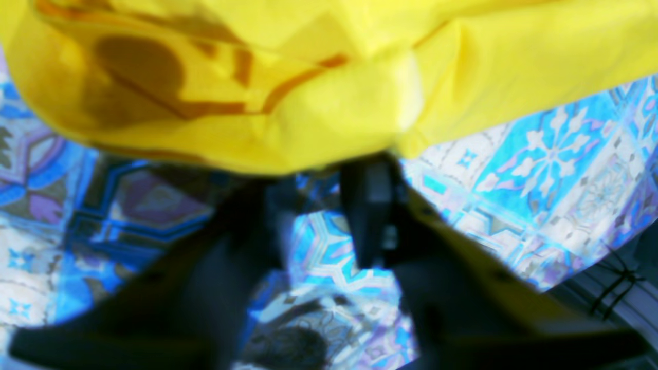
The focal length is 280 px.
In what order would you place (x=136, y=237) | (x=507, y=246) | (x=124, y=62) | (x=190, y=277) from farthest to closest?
(x=507, y=246), (x=136, y=237), (x=124, y=62), (x=190, y=277)

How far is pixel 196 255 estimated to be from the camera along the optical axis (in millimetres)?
68

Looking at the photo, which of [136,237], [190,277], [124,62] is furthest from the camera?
[136,237]

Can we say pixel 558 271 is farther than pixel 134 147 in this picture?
Yes

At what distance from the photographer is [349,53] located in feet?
0.328

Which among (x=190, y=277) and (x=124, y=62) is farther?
(x=124, y=62)

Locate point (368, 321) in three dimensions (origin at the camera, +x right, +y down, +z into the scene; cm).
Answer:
(2.4, 9.4, 19.5)

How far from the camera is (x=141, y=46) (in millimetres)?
82

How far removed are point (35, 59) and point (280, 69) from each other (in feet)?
0.219

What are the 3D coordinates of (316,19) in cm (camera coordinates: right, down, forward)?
(-0.6, -5.6, 9.2)

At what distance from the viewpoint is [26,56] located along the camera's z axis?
7.3cm

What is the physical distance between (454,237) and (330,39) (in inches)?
2.98

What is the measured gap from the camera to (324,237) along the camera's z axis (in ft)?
0.489

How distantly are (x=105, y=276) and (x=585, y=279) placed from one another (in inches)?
15.91

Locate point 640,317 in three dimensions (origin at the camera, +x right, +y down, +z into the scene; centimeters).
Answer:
(28.2, 11.9, 25.0)

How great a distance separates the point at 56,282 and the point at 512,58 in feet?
0.708

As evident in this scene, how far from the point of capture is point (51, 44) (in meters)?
0.075

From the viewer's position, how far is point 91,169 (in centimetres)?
10.2

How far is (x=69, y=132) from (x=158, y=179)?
3.1cm

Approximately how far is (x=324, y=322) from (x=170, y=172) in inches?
5.17

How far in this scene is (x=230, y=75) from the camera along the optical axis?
0.093 m

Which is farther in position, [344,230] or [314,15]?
[344,230]

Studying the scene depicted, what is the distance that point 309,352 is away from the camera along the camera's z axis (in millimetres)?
191
